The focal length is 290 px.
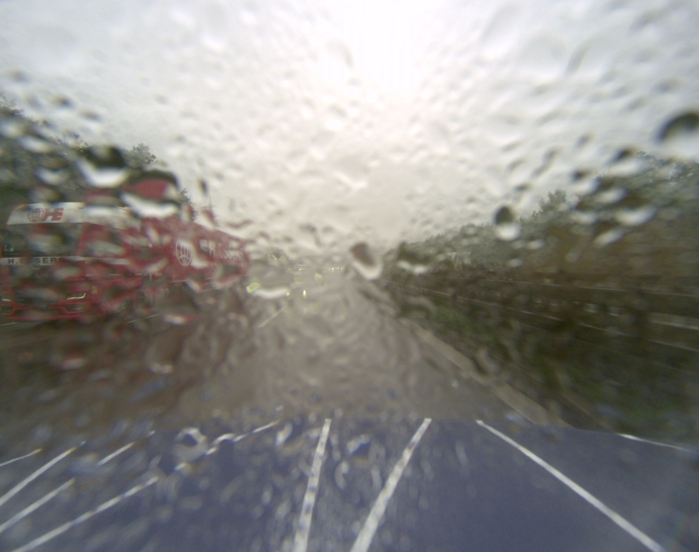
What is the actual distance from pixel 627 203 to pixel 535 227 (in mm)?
13379

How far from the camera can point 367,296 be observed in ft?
54.5

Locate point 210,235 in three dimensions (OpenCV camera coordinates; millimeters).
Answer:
(-7865, -2264, 15911)

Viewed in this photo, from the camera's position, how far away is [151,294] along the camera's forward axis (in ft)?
34.8

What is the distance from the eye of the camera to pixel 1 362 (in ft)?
17.8

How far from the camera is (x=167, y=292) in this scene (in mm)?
11690

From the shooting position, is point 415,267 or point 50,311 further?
point 415,267

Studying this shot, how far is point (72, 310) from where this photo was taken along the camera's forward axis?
7.83 m

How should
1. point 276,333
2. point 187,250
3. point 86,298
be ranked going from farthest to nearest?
point 187,250 → point 86,298 → point 276,333

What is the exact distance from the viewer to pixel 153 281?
10.7 metres

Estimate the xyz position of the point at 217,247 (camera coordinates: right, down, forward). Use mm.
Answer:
(-7921, -1679, 16907)

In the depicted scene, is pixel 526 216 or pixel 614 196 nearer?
pixel 614 196

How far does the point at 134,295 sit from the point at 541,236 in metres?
50.1

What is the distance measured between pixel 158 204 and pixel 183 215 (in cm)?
290

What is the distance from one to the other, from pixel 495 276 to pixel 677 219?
30.9 metres

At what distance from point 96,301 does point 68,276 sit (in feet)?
3.26

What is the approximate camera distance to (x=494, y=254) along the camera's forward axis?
5186 centimetres

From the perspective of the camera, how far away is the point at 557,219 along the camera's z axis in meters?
41.8

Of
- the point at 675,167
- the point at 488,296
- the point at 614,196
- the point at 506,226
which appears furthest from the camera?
the point at 506,226

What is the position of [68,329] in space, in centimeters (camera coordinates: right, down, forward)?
(-840, 160, 819)

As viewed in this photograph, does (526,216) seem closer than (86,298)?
No

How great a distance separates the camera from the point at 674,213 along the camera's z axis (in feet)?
90.7

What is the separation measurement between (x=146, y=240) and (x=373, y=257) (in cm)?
2547
